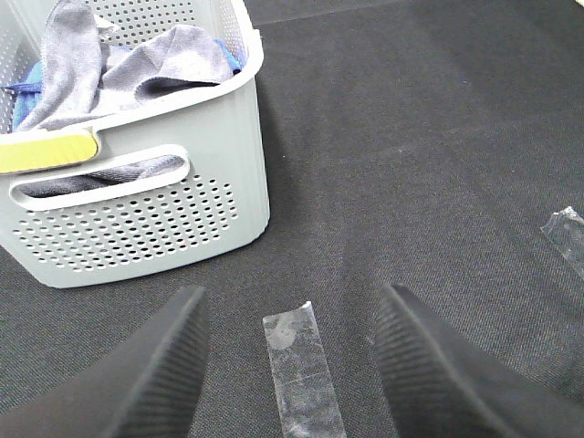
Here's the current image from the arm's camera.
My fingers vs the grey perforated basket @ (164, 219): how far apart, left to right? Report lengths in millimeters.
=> 98 millimeters to the left.
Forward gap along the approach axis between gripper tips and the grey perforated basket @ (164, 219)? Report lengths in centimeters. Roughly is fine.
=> 24 centimeters.
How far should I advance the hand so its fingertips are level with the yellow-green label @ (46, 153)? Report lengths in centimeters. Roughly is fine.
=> 17 centimeters.
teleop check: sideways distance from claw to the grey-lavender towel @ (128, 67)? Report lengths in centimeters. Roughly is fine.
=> 17 centimeters to the left.
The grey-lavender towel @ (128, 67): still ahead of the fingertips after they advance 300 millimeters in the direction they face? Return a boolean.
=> True
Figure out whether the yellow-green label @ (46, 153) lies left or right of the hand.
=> Left.
